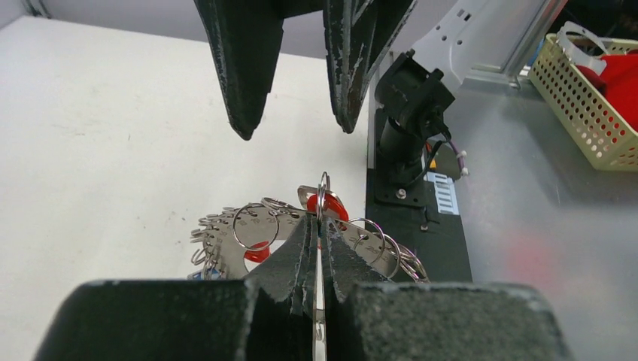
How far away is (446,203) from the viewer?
1.471 feet

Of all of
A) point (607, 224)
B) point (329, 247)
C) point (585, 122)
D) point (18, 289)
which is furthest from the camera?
point (585, 122)

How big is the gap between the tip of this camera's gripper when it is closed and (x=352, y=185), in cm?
30.4

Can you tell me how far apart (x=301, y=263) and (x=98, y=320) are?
2.43 inches

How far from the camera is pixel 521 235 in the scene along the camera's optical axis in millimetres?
426

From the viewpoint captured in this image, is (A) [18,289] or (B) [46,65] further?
(B) [46,65]

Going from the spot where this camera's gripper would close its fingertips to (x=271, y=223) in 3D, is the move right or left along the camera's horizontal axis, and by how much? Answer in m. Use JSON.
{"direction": "left", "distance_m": 0.024}

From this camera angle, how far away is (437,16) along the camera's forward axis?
0.627m

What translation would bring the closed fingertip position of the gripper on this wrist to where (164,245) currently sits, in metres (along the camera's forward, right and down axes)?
(0.219, -0.179, 0.053)

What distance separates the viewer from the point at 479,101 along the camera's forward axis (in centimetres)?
61.2

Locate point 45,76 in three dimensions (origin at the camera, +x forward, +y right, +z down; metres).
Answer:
(0.528, -0.455, -0.174)

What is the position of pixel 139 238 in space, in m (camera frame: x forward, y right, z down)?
(0.370, -0.210, 0.064)

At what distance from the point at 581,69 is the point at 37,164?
2.749 ft

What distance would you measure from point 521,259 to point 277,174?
13.01 inches

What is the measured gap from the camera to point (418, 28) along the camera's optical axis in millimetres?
651

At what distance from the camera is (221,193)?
0.421m

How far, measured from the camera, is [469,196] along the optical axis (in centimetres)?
46.2

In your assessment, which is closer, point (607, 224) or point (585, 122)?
point (607, 224)

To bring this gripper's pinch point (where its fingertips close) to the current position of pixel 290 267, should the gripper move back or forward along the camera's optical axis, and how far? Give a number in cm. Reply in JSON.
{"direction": "back", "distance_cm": 6.3}

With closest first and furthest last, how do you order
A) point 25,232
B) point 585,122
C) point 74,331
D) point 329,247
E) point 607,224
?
point 74,331, point 329,247, point 25,232, point 607,224, point 585,122

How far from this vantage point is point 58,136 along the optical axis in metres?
0.452

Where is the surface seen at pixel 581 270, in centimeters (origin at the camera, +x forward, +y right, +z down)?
(40.1, 32.1, 10.9)

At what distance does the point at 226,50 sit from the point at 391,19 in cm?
7.1

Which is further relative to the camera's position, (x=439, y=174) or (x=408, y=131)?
(x=439, y=174)

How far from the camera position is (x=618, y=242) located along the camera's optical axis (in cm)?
43.3

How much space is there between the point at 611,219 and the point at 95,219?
682mm

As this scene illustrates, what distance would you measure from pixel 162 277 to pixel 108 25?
63.5 centimetres
